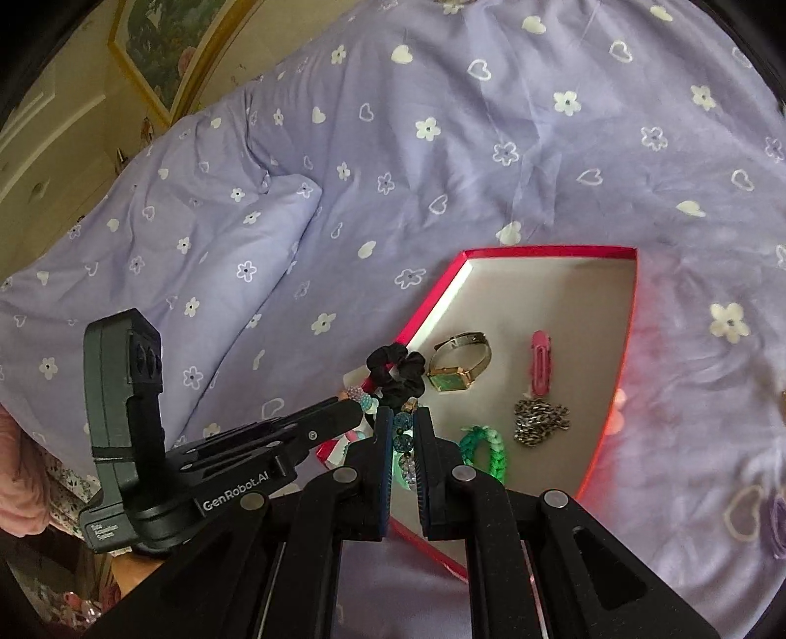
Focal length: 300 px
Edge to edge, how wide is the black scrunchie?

Around 1.9 inches, I'd say.

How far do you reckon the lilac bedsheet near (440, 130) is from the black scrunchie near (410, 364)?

They're about 15.8 inches apart.

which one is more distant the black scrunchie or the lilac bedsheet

The more distant is the lilac bedsheet.

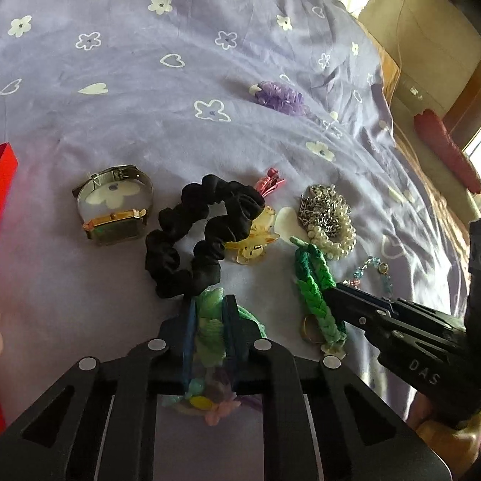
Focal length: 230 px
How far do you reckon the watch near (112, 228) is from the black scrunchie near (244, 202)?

They're about 3.2 inches apart.

